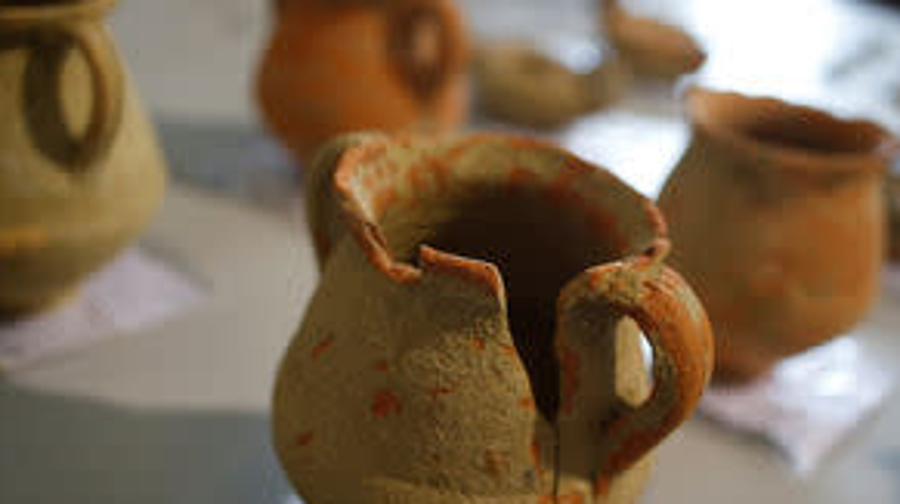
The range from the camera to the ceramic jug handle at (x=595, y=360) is 0.439 m.
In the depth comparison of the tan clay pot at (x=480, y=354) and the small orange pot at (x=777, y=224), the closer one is the tan clay pot.
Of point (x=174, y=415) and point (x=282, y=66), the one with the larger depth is point (x=282, y=66).
